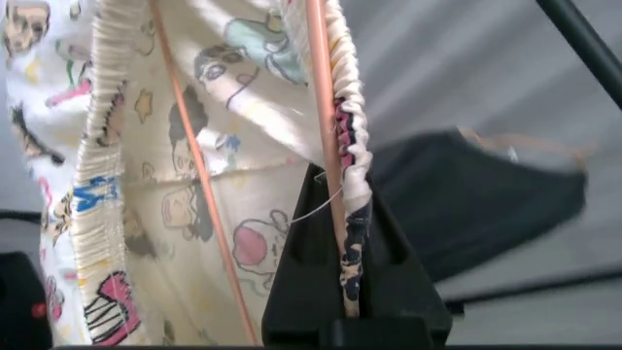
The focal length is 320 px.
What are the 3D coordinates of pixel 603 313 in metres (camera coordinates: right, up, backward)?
(0.913, -0.435, -0.946)

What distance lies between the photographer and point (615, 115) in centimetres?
76.2

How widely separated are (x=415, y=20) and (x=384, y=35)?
120 millimetres

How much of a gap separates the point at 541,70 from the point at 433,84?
11.65 inches

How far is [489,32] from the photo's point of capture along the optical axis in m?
0.89

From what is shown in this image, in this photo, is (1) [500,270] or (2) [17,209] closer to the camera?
(2) [17,209]

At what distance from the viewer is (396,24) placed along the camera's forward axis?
1067 millimetres

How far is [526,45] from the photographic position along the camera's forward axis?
839 millimetres

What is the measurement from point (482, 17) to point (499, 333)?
1.14 meters

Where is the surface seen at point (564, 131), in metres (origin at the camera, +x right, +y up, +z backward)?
(0.703, 0.113, -0.842)

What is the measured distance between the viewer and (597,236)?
0.89 meters

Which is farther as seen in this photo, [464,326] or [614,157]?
[464,326]

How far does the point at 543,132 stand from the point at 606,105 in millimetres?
143

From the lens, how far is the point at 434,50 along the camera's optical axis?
1.01 meters

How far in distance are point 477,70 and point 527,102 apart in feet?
0.55

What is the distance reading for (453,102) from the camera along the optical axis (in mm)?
1011

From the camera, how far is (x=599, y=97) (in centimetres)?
77.1

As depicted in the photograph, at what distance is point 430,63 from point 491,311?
0.96 meters

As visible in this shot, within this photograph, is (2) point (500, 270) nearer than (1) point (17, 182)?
No

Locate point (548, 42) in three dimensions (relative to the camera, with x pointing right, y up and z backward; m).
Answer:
(0.633, 0.343, -0.808)

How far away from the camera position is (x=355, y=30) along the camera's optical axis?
117.7 cm
